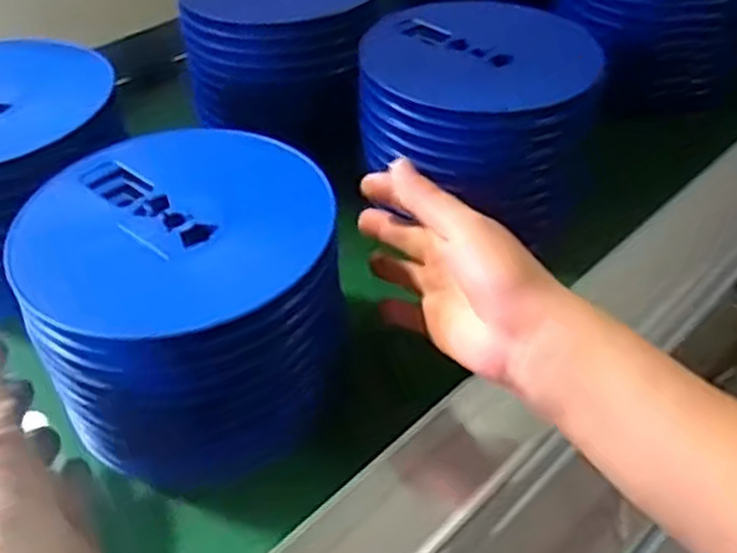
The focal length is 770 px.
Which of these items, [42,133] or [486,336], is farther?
[42,133]

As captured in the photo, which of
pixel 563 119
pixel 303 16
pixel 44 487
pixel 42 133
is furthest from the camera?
pixel 303 16

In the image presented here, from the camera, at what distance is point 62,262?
16.64 inches

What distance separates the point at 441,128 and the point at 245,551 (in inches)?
11.42

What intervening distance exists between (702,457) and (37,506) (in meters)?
0.28

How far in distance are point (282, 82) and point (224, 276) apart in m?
0.29

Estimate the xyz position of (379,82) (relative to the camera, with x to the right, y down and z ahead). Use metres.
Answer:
(0.008, -0.135, 0.534)

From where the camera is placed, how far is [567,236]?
626mm

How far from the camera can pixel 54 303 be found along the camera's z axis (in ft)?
1.36

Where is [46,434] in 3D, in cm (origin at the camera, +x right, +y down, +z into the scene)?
(-17.8, 8.7, 43.1)

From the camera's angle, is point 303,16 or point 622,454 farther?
point 303,16

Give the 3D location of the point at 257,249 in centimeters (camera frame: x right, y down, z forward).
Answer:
(-6.0, -1.5, 41.9)

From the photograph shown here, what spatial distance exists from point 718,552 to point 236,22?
527mm

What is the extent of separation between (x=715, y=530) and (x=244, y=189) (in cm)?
29.9

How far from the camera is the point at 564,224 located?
2.044 feet

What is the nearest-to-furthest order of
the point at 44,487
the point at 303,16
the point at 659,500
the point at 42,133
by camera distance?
the point at 44,487, the point at 659,500, the point at 42,133, the point at 303,16

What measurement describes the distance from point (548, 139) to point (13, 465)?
1.463ft

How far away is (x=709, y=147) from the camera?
0.74 meters

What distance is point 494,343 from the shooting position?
383 mm

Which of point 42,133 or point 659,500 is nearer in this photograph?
point 659,500

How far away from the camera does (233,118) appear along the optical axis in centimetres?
66.5

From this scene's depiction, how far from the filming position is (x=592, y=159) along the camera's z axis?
1.946ft

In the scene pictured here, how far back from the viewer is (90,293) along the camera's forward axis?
16.29 inches
